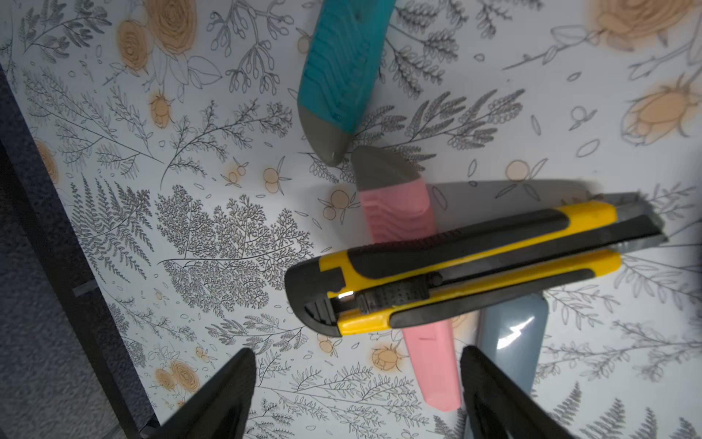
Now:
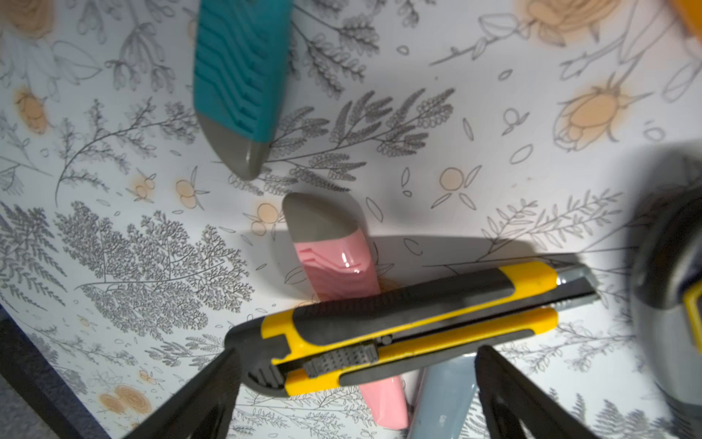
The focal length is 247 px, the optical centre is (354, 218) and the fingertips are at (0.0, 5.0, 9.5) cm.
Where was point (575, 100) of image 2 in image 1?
[643, 98]
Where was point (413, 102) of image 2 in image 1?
[485, 101]
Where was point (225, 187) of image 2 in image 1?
[306, 175]
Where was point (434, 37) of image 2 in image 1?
[508, 46]
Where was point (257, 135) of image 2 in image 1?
[346, 126]
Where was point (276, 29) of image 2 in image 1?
[376, 40]
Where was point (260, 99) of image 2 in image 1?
[354, 96]
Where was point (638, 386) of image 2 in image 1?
out of view
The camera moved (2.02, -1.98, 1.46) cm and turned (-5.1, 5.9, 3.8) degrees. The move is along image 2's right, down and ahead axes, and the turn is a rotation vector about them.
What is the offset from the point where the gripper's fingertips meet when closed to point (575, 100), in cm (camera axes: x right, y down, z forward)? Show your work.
In image 1: (643, 98)
Lens distortion: small
Without the rotation = (643, 98) rotated by (5.1, -5.9, -3.8) degrees = (592, 67)
Disparity in y = 67 - 100 = -33 px
Pixels from centre = 67 - 218 = -151 px
Depth = (focal length · move down - pixels from centre · move ahead) / disparity = (247 · (-1.98) - (-151) · 1.46) / (-33) = (-489.06 - (-220.46)) / (-33) = -268.6 / (-33) = 8.1 cm
Right of the camera ≈ 7.3 cm
Down from the camera ≈ -3.7 cm
Offset = (right, down, depth) - fingertips = (7.3, -3.7, 8.1) - (0.0, 5.0, 9.5) = (7.3, -8.7, -1.4) cm
If I closed now, would that point be between the fingertips? no
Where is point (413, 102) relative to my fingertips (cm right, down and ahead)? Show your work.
In image 1: (485, 101)
Lens distortion: small
Without the rotation = (485, 101) rotated by (5.1, -5.9, -3.8) degrees = (451, 71)
Disparity in x = 451 - 413 = 38 px
Pixels from centre = 451 - 354 = 97 px
Depth = (focal length · move right - pixels from centre · move ahead) / disparity = (247 · 2.02 - 97 · 1.46) / 38 = (498.94 - 141.62) / 38 = 357.32 / 38 = 9.4 cm
Right of the camera ≈ 2.2 cm
Down from the camera ≈ -4.1 cm
Offset = (right, down, depth) - fingertips = (2.2, -4.1, 9.4) - (0.0, 5.0, 9.5) = (2.2, -9.1, -0.1) cm
If I closed now, would that point be between the fingertips? no
